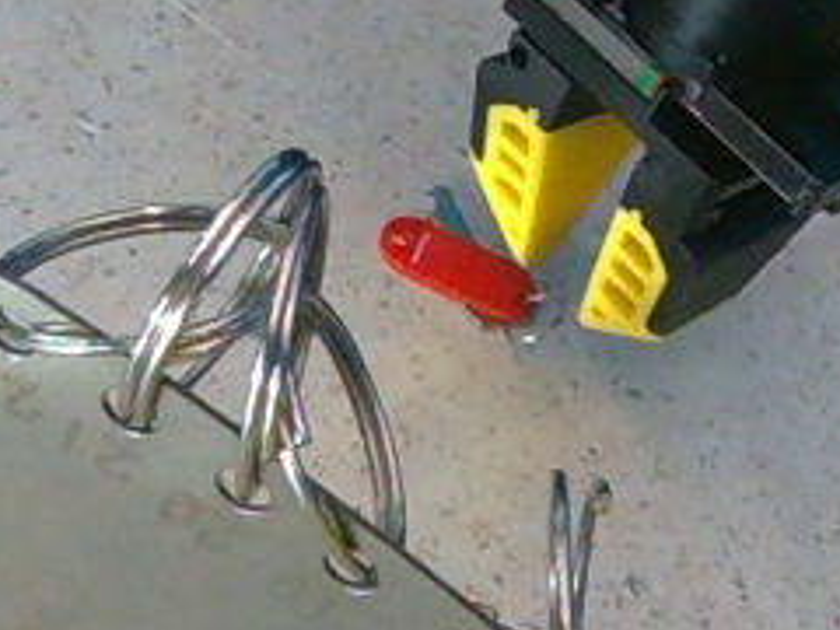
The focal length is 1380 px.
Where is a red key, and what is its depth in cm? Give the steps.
Location: (453, 267)
Endpoints: (380, 232), (533, 308)
Size in pixels = √((533 − 380)² + (308 − 232)²) = 171 px
Real size ≈ 4.8 cm
Distance = focal length × real size / size in pixels = 1380 × 4.8 / 171 = 38.7 cm
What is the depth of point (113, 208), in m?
0.348
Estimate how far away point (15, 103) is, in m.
0.357
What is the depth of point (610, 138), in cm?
36.2
